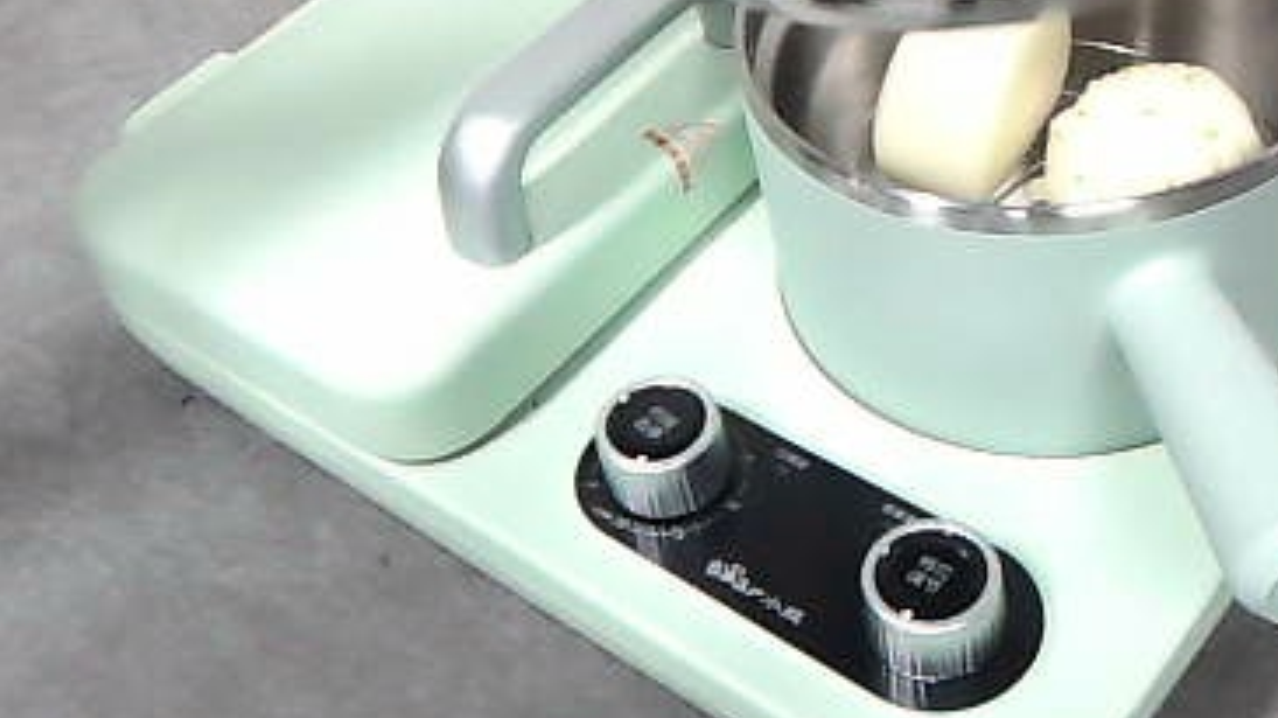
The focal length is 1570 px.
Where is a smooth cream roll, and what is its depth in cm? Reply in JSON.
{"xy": [968, 103], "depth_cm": 40.2}
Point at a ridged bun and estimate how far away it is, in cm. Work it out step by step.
Location: (1160, 127)
Edge pixels: (1044, 161), (1242, 99)
Size in the image = √((1242 - 1044)² + (161 - 99)²) = 207 px
True size ≈ 4.9 cm
Distance from the camera = focal length · true size / size in the image = 1570 · 4.9 / 207 = 37.2 cm
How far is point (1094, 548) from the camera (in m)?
0.39
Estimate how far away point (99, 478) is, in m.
0.52
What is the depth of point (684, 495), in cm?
40.0
